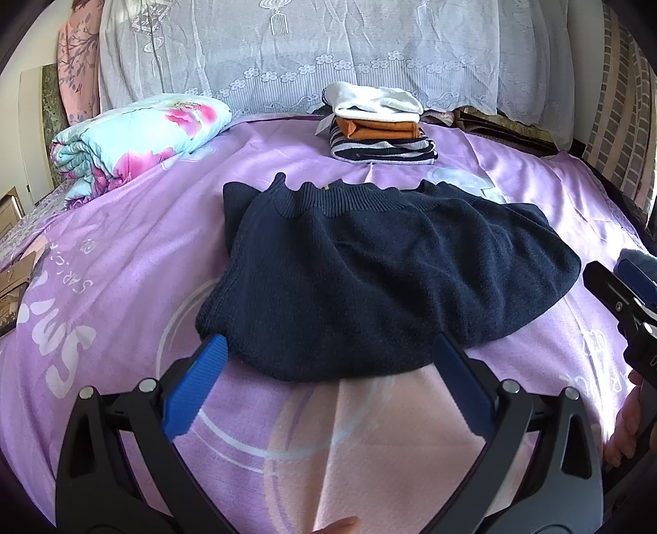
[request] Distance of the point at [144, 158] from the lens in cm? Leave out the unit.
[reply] 34.6
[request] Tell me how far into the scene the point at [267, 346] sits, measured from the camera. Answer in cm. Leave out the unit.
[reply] 12.8
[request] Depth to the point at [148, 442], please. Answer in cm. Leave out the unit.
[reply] 4.0
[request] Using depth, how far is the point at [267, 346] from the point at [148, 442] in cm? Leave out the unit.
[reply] 8.9
